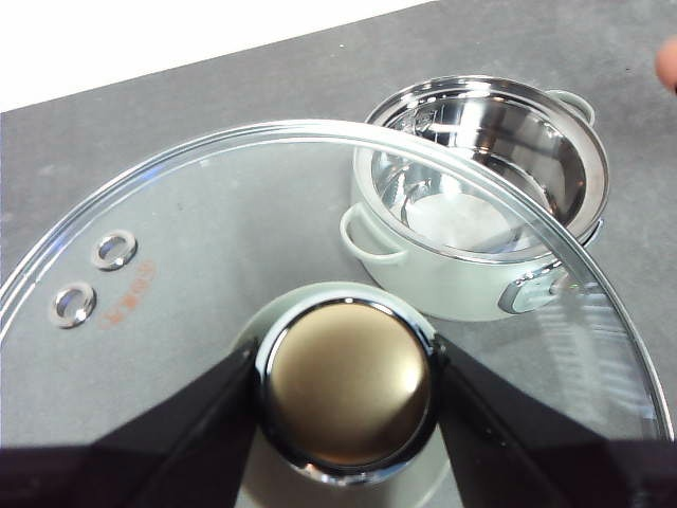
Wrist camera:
| nearer of pixel (506, 155) and pixel (450, 52) | pixel (506, 155) |
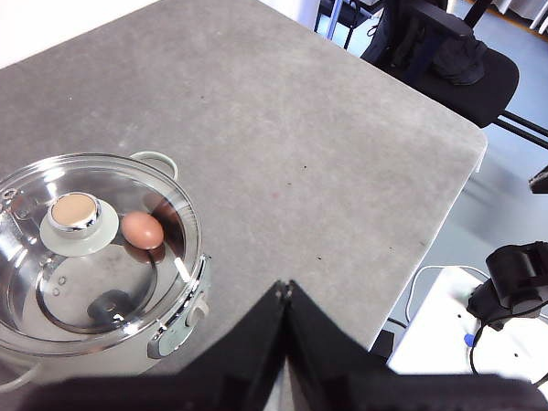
| nearer of the pot at pixel (173, 333) and the reddish-brown egg at pixel (142, 228) | pot |
